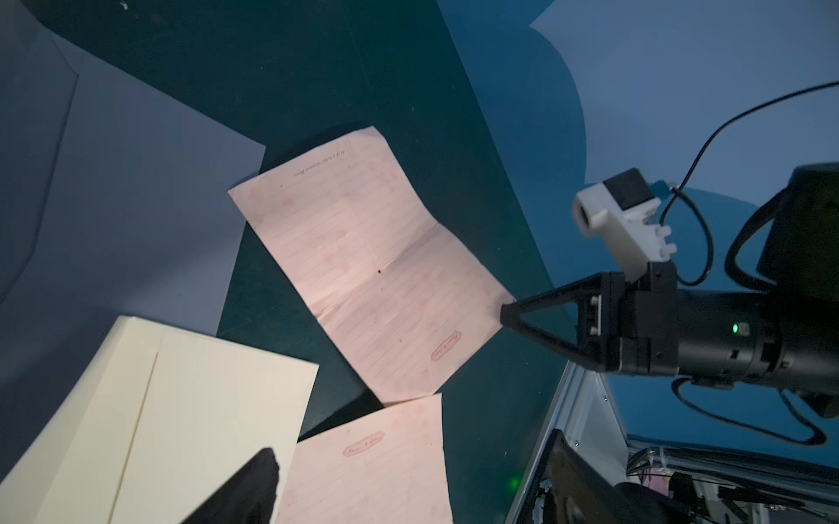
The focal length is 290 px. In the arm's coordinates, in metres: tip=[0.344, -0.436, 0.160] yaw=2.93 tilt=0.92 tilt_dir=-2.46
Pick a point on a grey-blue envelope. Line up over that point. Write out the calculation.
Grey-blue envelope: at (114, 181)
Spot straight below the gripper: (285, 396)
Offset right in the picture ~ -0.101 m
Offset up in the picture ~ 0.116 m
Picture right, in the arm's axes = (cos(yaw), sin(yaw)) = (cos(2.93), sin(2.93)) = (-0.978, 0.210)
Picture up, in the arm's axes = (-sin(yaw), cos(yaw)) = (-0.210, -0.978)
Move = offset right * picture right + offset up * picture up = -0.101 * (-0.978, 0.210) + 0.116 * (-0.210, -0.978) = (0.074, -0.135) m
Target = tip + move = (0.344, -0.436) + (0.074, -0.135) = (0.418, -0.571) m
Distance to move = sqrt(0.074**2 + (-0.135)**2) = 0.154 m
Already lined up (within 0.02 m)? 0.154 >= 0.02, so no
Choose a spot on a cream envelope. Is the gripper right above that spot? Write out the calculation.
Cream envelope: at (182, 408)
Spot straight below the gripper: (285, 396)
Offset right in the picture ~ -0.057 m
Offset up in the picture ~ 0.000 m
Picture right, in the arm's axes = (cos(yaw), sin(yaw)) = (cos(2.93), sin(2.93)) = (-0.978, 0.210)
Picture up, in the arm's axes = (-sin(yaw), cos(yaw)) = (-0.210, -0.978)
Move = offset right * picture right + offset up * picture up = -0.057 * (-0.978, 0.210) + 0.000 * (-0.210, -0.978) = (0.056, -0.012) m
Target = tip + move = (0.344, -0.436) + (0.056, -0.012) = (0.400, -0.448) m
Distance to move = sqrt(0.056**2 + (-0.012)**2) = 0.057 m
Lined up (within 0.02 m)? 0.057 >= 0.02, so no
